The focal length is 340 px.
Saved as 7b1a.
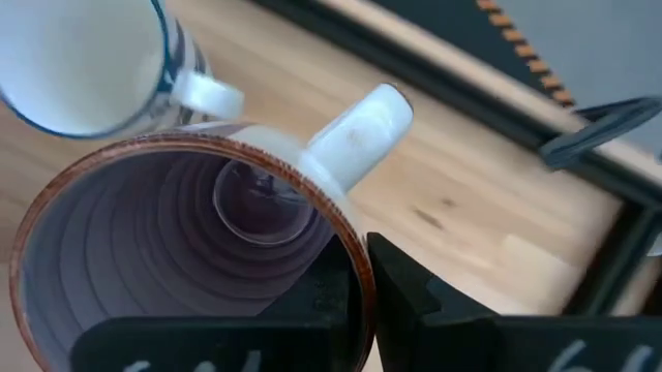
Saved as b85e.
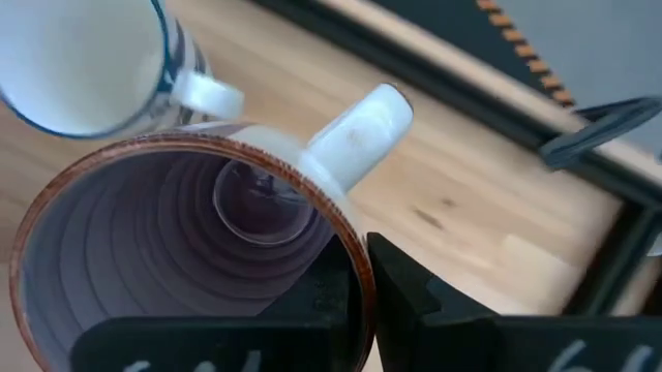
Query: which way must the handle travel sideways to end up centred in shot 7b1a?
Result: right
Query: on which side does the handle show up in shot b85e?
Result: left
